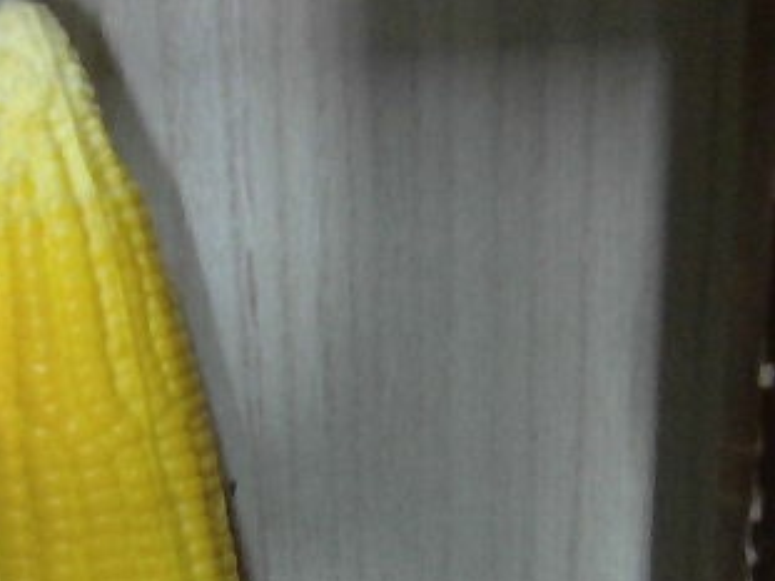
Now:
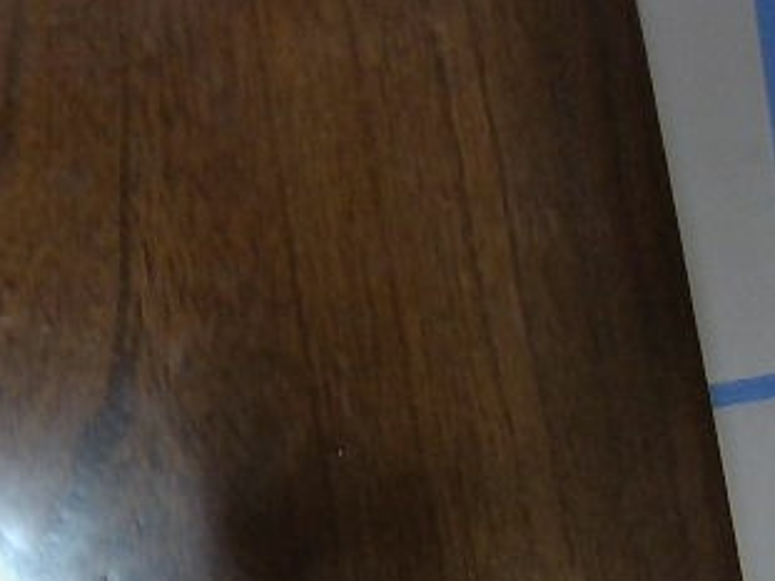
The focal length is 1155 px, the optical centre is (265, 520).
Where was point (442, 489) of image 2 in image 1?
out of view
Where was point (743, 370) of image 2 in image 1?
out of view
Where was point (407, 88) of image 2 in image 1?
out of view
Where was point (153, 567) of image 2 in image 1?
out of view
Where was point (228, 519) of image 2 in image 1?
out of view
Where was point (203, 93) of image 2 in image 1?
out of view
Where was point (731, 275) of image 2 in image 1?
out of view
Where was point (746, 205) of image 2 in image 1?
out of view
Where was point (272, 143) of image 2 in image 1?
out of view
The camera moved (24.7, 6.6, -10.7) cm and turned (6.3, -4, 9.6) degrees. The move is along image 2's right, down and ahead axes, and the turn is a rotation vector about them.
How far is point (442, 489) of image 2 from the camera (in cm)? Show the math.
Match in image 1: out of view, so can't triangulate
Depth by eye ≈ 26.8 cm
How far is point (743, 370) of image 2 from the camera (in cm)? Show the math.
Match in image 1: out of view, so can't triangulate
Depth by eye ≈ 47.5 cm
